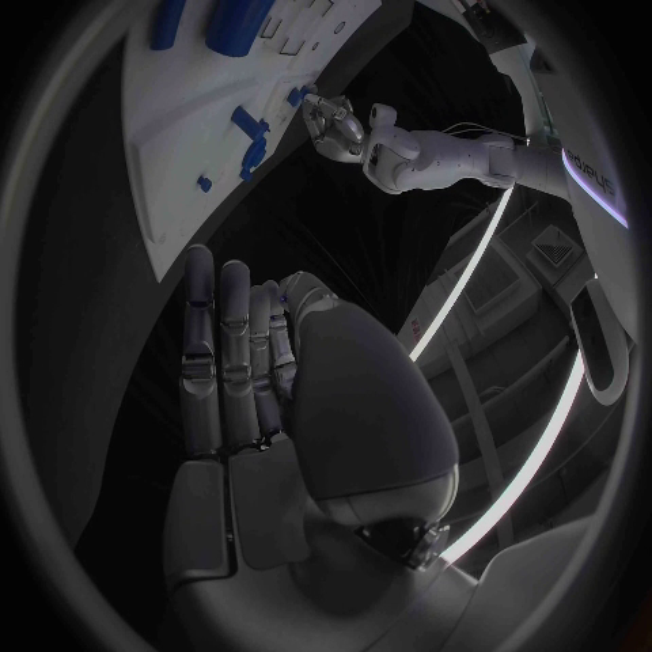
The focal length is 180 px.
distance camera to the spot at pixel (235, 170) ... 0.27m
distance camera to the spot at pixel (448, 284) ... 2.51m
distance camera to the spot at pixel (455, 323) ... 2.22m
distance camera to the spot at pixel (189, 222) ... 0.22m
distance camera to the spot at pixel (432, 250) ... 1.30m
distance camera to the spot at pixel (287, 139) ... 0.42m
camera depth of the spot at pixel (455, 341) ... 2.03m
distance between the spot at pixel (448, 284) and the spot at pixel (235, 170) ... 3.17m
